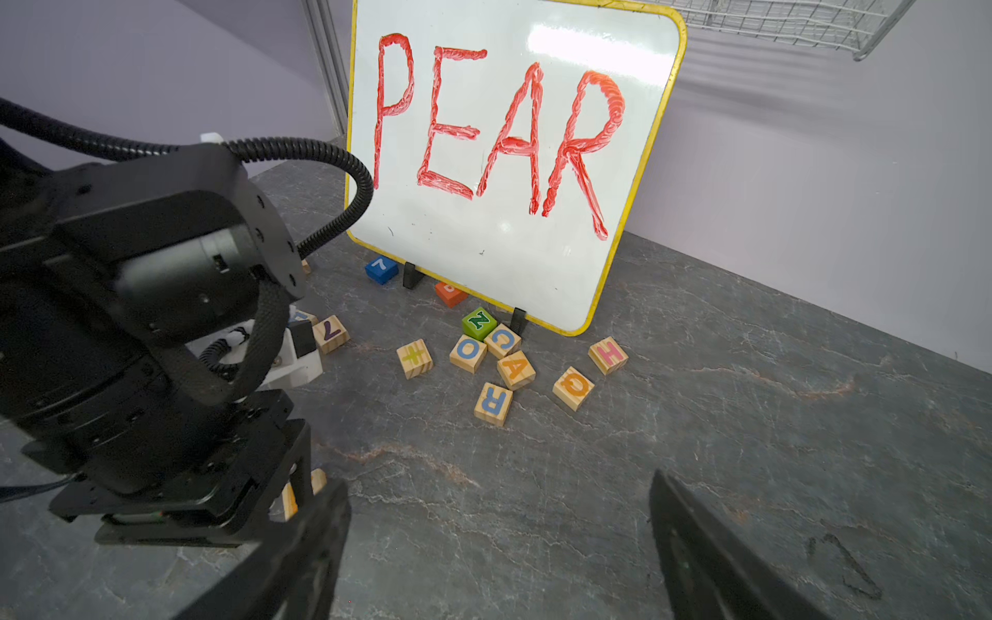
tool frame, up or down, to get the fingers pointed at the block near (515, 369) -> Down.
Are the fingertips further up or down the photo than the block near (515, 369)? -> Down.
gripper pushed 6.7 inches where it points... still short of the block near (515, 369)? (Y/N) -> Y.
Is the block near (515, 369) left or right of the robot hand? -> Right.
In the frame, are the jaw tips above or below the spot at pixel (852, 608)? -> Above.
